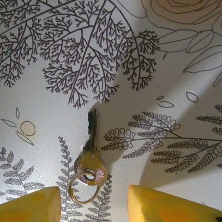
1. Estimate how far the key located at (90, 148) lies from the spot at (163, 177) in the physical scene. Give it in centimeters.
approx. 3.4 centimeters
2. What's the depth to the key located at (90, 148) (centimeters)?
approx. 9.4 centimeters
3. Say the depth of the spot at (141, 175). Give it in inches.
approx. 3.8 inches
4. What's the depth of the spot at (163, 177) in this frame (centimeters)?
approx. 9.5 centimeters
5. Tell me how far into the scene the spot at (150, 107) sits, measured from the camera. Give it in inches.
approx. 3.5 inches
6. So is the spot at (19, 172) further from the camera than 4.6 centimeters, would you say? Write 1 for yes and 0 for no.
1
